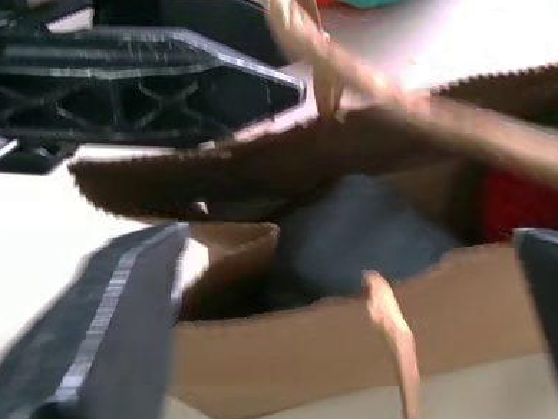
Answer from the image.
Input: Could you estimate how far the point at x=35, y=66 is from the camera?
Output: About 13.3 cm
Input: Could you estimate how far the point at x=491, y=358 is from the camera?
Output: About 23.5 cm
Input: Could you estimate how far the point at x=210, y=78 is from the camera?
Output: About 12.9 cm
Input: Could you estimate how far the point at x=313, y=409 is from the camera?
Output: About 24.1 cm
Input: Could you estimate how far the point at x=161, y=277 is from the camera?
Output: About 8.8 cm
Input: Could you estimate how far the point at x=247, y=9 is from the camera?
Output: About 16.6 cm
